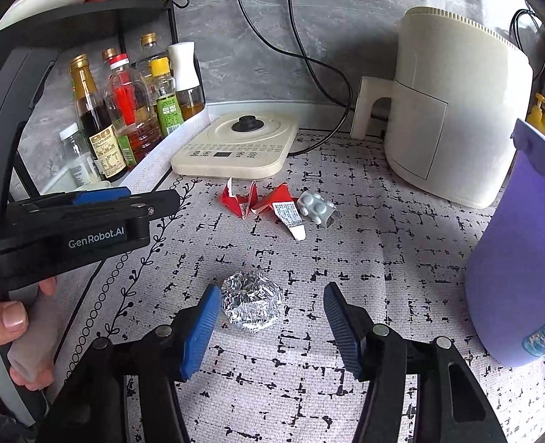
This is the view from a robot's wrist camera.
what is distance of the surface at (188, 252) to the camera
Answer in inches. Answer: I'd say 8.7 in.
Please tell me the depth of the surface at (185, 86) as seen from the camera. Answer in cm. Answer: 36.6 cm from the camera.
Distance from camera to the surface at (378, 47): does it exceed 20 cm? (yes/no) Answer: Yes.
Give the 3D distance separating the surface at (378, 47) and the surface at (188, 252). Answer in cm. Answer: Close to 46.9 cm.
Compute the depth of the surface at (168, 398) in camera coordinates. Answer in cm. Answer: 4.1 cm from the camera.
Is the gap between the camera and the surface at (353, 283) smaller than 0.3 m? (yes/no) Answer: Yes.
